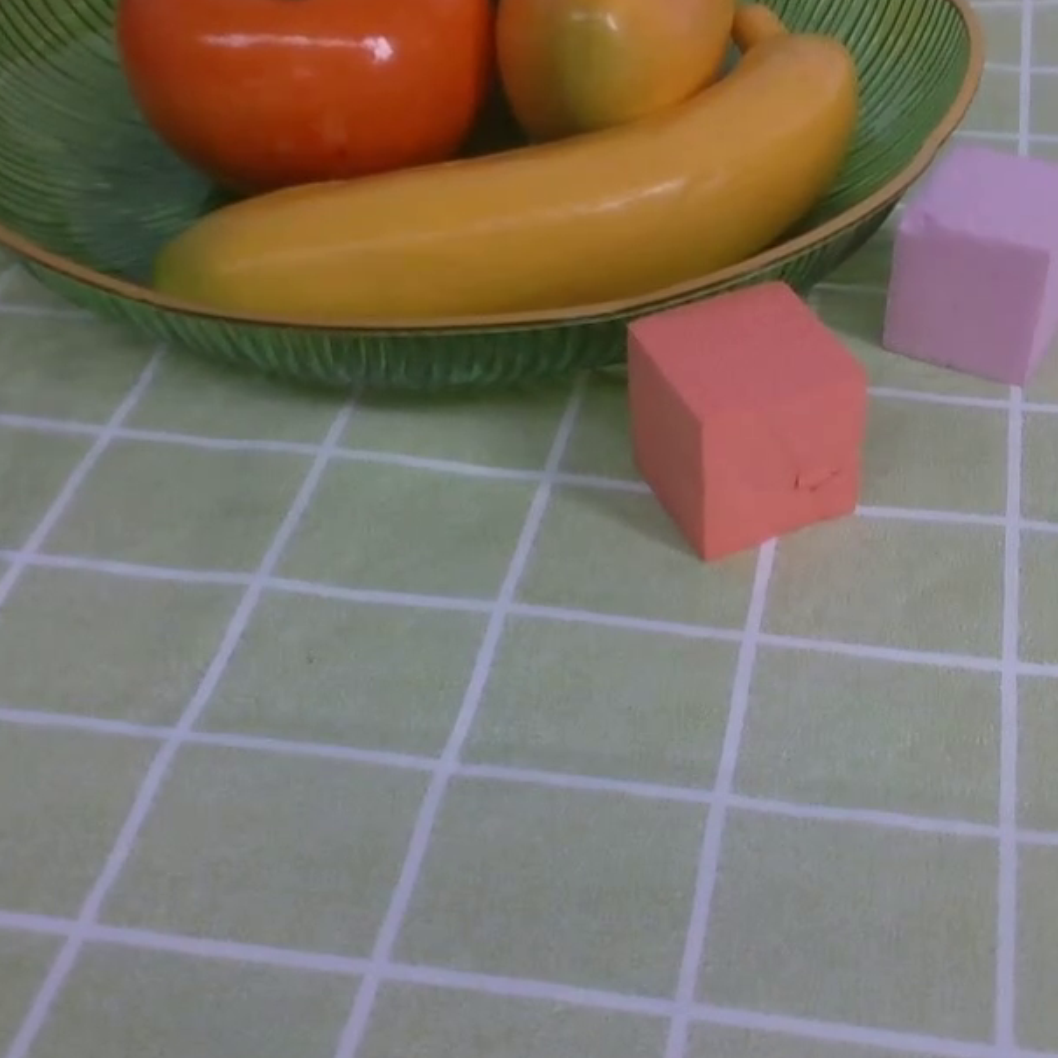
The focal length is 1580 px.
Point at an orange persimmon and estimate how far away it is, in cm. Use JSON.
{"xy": [301, 14], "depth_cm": 34.8}
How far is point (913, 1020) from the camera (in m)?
0.237
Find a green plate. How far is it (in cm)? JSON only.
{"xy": [62, 175], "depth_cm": 38.8}
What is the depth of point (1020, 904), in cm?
25.2
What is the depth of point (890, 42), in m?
0.414
